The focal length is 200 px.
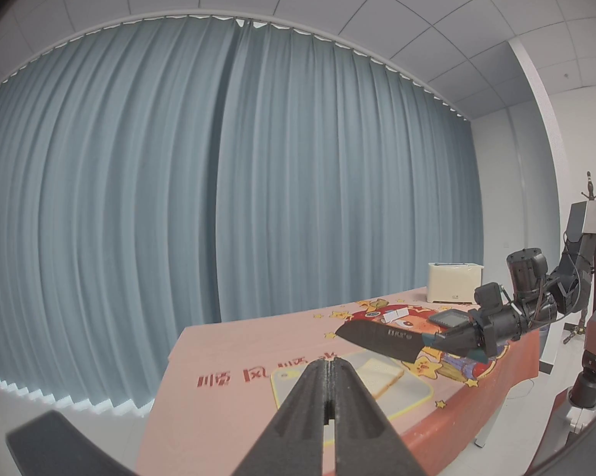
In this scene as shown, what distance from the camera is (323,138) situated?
1.355 metres

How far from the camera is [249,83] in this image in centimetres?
117.9

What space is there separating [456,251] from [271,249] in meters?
2.033

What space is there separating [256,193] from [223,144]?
346 millimetres

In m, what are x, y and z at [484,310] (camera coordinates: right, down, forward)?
(0.269, 0.100, 0.203)

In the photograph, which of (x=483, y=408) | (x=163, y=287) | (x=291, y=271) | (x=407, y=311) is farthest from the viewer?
(x=291, y=271)

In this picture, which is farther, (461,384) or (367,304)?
(367,304)

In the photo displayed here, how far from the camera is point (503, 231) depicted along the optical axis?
184.6 cm

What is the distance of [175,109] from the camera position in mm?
1014

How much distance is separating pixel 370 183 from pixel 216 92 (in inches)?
49.16

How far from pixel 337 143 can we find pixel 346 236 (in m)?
0.685

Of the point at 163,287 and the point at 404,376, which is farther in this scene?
the point at 163,287

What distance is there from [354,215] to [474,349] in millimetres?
1289

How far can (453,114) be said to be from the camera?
78.95 inches

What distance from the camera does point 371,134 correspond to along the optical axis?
4.891 feet

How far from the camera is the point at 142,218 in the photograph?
3.176ft

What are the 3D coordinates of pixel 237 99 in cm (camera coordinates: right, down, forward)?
(-40.2, -88.6, 113.9)

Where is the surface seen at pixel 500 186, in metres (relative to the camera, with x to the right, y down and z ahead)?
(2.652, -0.782, 1.858)

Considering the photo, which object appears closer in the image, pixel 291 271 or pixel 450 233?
pixel 291 271

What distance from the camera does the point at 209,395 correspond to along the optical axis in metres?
0.278

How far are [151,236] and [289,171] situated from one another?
2.901 feet

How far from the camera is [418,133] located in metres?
1.701

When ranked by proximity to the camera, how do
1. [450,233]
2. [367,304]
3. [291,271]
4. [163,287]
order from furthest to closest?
[450,233] > [291,271] > [163,287] > [367,304]
